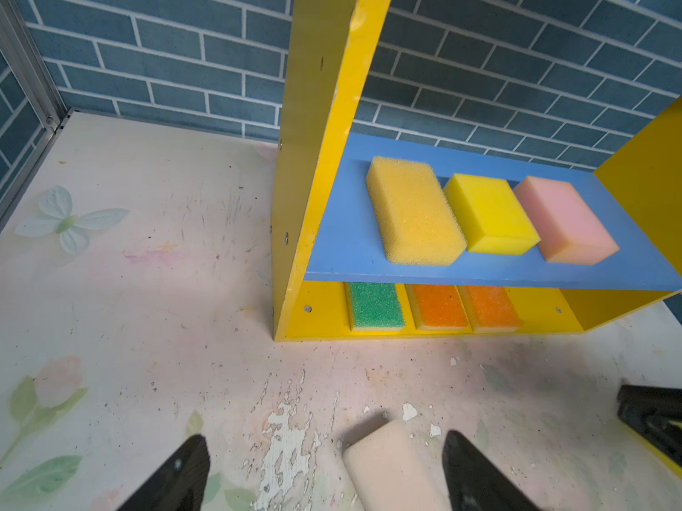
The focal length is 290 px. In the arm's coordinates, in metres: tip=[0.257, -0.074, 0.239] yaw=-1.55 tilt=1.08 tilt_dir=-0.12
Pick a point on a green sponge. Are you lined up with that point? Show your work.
Green sponge: at (374, 309)
Going straight down, the gripper lands at: (259, 474)
Error right in the picture ≈ 0.124 m
Error up in the picture ≈ 0.164 m
Picture right, in the arm's axes = (cos(yaw), sin(yaw)) = (cos(-1.55), sin(-1.55)) = (0.021, -1.000)
Picture up, in the arm's axes = (-sin(yaw), cos(yaw)) = (1.000, 0.021)
Move = error right × picture right + error up × picture up = 0.124 × (0.021, -1.000) + 0.164 × (1.000, 0.021) = (0.167, -0.121) m
New position = tip + move = (0.257, -0.074) + (0.167, -0.121) = (0.424, -0.195) m
Length of the move = √(0.167² + (-0.121)²) = 0.206 m
Lined up (within 0.02 m)? 0.206 ≥ 0.02, so no
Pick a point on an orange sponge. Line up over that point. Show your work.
Orange sponge: at (437, 305)
Going straight down, the gripper lands at: (259, 474)
Error right in the picture ≈ 0.220 m
Error up in the picture ≈ 0.181 m
Picture right, in the arm's axes = (cos(yaw), sin(yaw)) = (cos(-1.55), sin(-1.55)) = (0.021, -1.000)
Picture up, in the arm's axes = (-sin(yaw), cos(yaw)) = (1.000, 0.021)
Move = error right × picture right + error up × picture up = 0.220 × (0.021, -1.000) + 0.181 × (1.000, 0.021) = (0.186, -0.216) m
New position = tip + move = (0.257, -0.074) + (0.186, -0.216) = (0.443, -0.290) m
Length of the move = √(0.186² + (-0.216)²) = 0.285 m
Lined up before the move (within 0.02 m)? 0.285 ≥ 0.02, so no
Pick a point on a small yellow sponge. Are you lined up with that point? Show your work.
Small yellow sponge: at (423, 238)
Going straight down, the gripper lands at: (259, 474)
Error right in the picture ≈ 0.109 m
Error up in the picture ≈ 0.156 m
Picture right, in the arm's axes = (cos(yaw), sin(yaw)) = (cos(-1.55), sin(-1.55)) = (0.021, -1.000)
Picture up, in the arm's axes = (-sin(yaw), cos(yaw)) = (1.000, 0.021)
Move = error right × picture right + error up × picture up = 0.109 × (0.021, -1.000) + 0.156 × (1.000, 0.021) = (0.158, -0.106) m
New position = tip + move = (0.257, -0.074) + (0.158, -0.106) = (0.415, -0.180) m
Length of the move = √(0.158² + (-0.106)²) = 0.190 m
Lined up (within 0.02 m)? 0.190 ≥ 0.02, so no
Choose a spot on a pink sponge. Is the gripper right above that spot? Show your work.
Pink sponge: at (576, 240)
Going straight down, the gripper lands at: (259, 474)
Error right in the picture ≈ 0.289 m
Error up in the picture ≈ 0.185 m
Picture right, in the arm's axes = (cos(yaw), sin(yaw)) = (cos(-1.55), sin(-1.55)) = (0.021, -1.000)
Picture up, in the arm's axes = (-sin(yaw), cos(yaw)) = (1.000, 0.021)
Move = error right × picture right + error up × picture up = 0.289 × (0.021, -1.000) + 0.185 × (1.000, 0.021) = (0.191, -0.285) m
New position = tip + move = (0.257, -0.074) + (0.191, -0.285) = (0.448, -0.359) m
Length of the move = √(0.191² + (-0.285)²) = 0.343 m
Lined up (within 0.02 m)? 0.343 ≥ 0.02, so no
